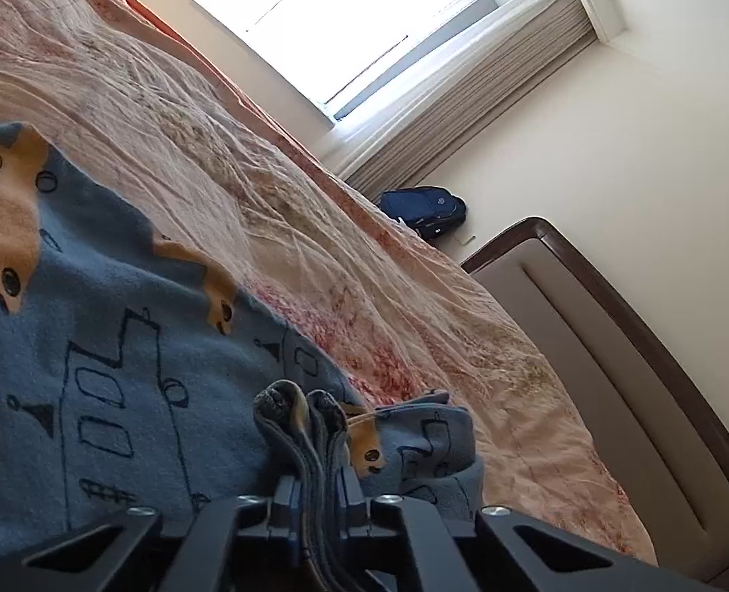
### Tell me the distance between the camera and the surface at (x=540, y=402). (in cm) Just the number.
61.5

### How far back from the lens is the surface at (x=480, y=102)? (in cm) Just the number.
282.6

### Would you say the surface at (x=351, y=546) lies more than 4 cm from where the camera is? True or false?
true

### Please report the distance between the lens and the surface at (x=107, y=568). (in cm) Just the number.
6.0

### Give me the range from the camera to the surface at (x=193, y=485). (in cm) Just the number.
11.7

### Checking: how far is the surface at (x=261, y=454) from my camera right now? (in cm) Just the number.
14.9

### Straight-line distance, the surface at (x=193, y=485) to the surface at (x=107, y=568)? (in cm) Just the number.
5.8

